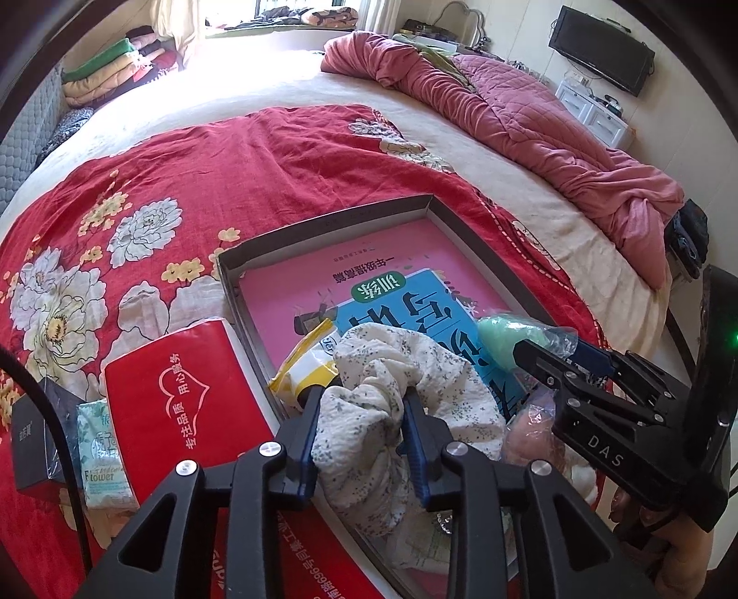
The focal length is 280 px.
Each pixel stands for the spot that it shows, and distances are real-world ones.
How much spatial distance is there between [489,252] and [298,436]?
24.2 cm

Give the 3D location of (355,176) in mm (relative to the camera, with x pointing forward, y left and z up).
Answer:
(314, 13, 179)

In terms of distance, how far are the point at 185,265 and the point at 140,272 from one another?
0.176ft

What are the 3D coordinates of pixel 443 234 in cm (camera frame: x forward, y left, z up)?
(28.7, -8.2, 9.4)

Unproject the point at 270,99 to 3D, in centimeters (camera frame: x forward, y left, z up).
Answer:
(48.4, 22.6, 52.6)

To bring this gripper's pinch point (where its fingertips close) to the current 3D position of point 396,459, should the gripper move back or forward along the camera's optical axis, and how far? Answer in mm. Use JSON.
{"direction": "back", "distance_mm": 25}

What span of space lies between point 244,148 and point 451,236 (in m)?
0.328

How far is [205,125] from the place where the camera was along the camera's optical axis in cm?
36.7

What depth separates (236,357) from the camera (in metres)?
0.112

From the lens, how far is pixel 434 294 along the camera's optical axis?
0.802 ft

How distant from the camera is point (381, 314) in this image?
22.5 cm

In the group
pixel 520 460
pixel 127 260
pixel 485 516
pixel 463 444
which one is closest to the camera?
pixel 485 516

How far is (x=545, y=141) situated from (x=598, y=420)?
0.659 m

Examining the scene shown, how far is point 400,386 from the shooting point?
111 millimetres

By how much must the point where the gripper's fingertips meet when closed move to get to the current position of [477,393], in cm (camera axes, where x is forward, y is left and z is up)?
(0.4, -5.7, -0.2)

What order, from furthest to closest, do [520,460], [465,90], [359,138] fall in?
[465,90]
[359,138]
[520,460]

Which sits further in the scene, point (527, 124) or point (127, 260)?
point (527, 124)

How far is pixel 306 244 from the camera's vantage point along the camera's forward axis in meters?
0.237

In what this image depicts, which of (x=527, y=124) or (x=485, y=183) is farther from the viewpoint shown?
(x=527, y=124)

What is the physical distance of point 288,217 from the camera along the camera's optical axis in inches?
10.55

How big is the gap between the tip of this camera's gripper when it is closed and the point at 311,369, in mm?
44

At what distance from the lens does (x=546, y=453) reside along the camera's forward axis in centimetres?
11.9

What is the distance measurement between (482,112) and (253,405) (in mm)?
738

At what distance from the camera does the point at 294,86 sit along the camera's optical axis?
56.2 centimetres

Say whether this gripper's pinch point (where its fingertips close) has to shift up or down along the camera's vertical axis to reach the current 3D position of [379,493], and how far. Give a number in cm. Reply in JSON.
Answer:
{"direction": "down", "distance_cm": 3.1}

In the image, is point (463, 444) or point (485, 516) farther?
point (463, 444)
